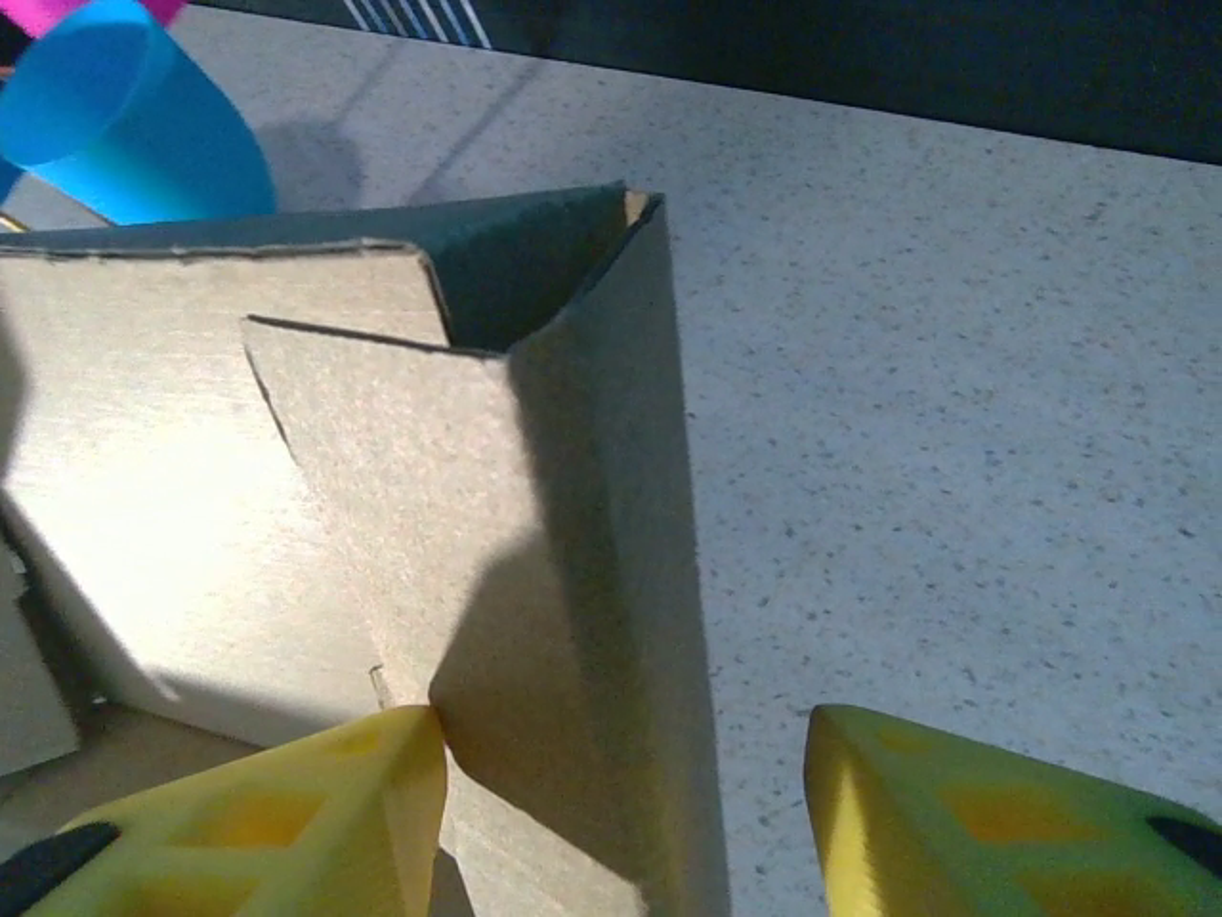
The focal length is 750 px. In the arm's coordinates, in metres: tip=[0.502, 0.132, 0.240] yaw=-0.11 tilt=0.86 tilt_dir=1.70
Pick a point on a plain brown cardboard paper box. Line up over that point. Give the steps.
Plain brown cardboard paper box: pixel (499, 478)
Going straight down, the gripper lands at: (624, 743)
Gap right in the image ≈ 0.001 m
Gap up in the image ≈ 0.020 m
Image right, in the arm's axes = (cos(yaw), sin(yaw)) = (cos(-0.11), sin(-0.11)) = (0.994, -0.110)
Image up, in the arm's axes = (-sin(yaw), cos(yaw)) = (0.110, 0.994)
Move = gap right × image right + gap up × image up = 0.001 × (0.994, -0.110) + 0.020 × (0.110, 0.994) = (0.003, 0.020) m
Target = tip + move = (0.502, 0.132) + (0.003, 0.020) = (0.505, 0.152) m
Length of the move = √(0.003² + 0.020²) = 0.02022 m
Lined up to begin with (within 0.02 m)? 0.02022 ≥ 0.02, so no
